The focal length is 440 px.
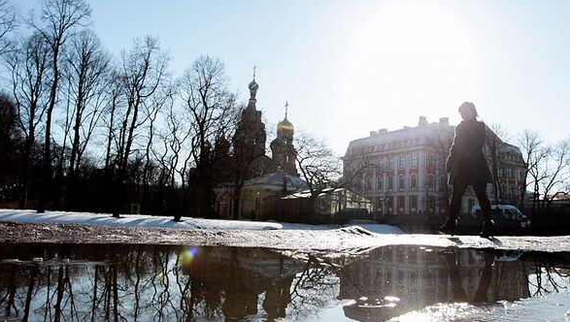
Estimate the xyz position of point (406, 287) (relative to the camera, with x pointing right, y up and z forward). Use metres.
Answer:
(0.93, -0.98, 3.38)

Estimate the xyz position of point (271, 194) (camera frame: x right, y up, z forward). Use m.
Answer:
(-1.76, -4.31, 56.00)

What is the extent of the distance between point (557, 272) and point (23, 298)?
15.5 feet

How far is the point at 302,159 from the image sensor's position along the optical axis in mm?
45193

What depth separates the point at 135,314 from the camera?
2.26m

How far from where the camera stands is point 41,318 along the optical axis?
2085 mm

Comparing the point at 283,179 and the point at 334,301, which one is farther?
the point at 283,179

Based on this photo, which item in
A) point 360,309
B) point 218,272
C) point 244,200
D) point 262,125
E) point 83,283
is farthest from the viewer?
point 244,200

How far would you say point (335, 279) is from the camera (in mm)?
3713

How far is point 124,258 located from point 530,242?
23.5 ft

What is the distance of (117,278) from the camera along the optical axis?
3361 millimetres

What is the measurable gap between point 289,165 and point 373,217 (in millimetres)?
17009

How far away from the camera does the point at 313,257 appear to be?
219 inches

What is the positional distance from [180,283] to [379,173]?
73.2 meters

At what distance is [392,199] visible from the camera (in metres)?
72.0

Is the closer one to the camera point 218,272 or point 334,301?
point 334,301

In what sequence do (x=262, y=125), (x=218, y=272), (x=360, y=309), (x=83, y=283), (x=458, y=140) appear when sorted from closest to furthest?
(x=360, y=309), (x=83, y=283), (x=218, y=272), (x=458, y=140), (x=262, y=125)

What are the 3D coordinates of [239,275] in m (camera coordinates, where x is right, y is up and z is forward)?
(-0.39, -0.97, 3.68)

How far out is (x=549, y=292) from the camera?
3326mm

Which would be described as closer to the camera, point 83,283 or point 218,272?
point 83,283

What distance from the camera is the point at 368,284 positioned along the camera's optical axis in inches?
137

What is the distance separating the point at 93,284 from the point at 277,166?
6174 centimetres

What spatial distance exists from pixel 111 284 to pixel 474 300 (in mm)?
2512
